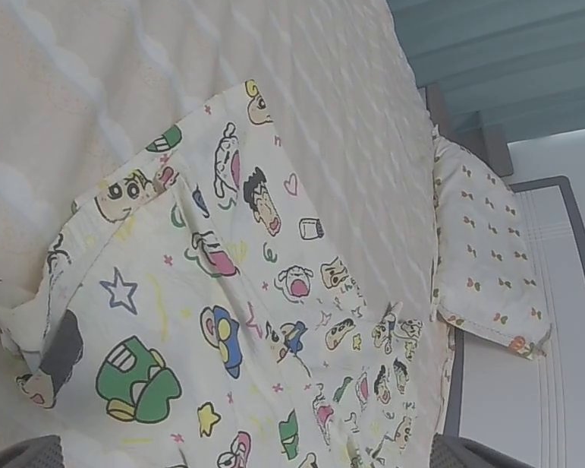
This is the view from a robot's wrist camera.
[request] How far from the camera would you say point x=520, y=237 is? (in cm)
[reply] It's about 119.8 cm away.
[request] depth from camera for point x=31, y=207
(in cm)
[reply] Looks like 17.0 cm.
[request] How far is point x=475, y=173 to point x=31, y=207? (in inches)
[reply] Looks like 50.8 in.
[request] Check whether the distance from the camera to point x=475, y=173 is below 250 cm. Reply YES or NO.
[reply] YES
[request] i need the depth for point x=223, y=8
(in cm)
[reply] 34.4 cm from the camera.
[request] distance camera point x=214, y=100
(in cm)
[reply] I'd say 29.8 cm.
